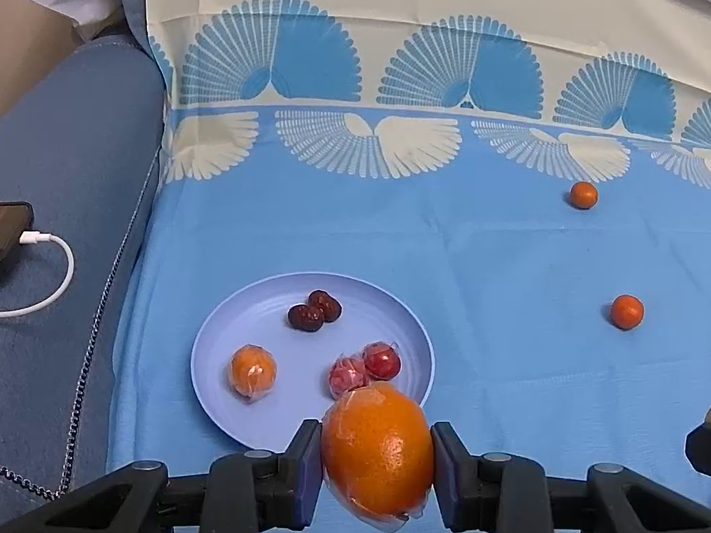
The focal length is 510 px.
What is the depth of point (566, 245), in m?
0.591
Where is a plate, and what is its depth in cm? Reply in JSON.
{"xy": [251, 316], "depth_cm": 46.2}
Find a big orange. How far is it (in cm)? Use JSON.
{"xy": [378, 446], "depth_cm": 13.6}
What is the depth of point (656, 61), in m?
0.752
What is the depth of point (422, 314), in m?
0.498
